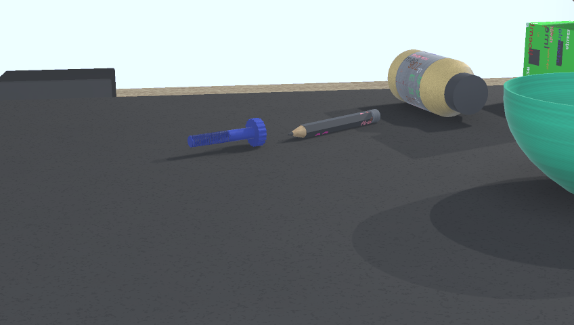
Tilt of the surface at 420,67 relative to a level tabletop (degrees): 49
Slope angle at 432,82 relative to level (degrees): 72
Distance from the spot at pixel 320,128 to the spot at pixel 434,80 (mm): 106
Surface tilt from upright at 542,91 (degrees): 9
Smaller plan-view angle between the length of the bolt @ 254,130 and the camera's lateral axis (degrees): 32
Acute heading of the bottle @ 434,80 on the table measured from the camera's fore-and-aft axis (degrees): 19
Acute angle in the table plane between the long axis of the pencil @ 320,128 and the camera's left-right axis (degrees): 43
